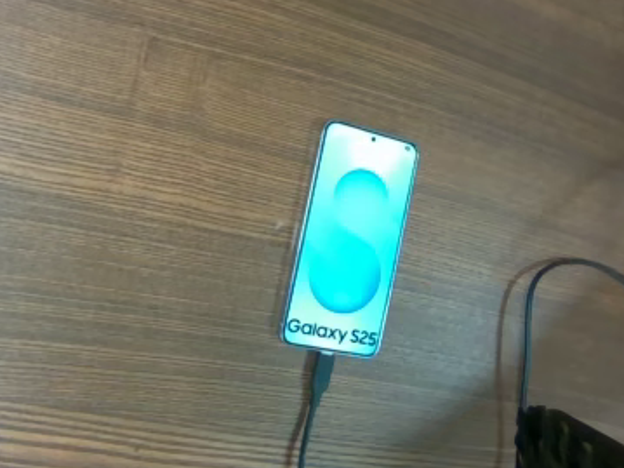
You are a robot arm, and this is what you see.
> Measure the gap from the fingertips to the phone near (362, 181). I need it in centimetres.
About 28.9 cm
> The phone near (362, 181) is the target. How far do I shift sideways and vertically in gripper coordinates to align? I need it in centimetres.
Right 6.3 cm / down 5.9 cm
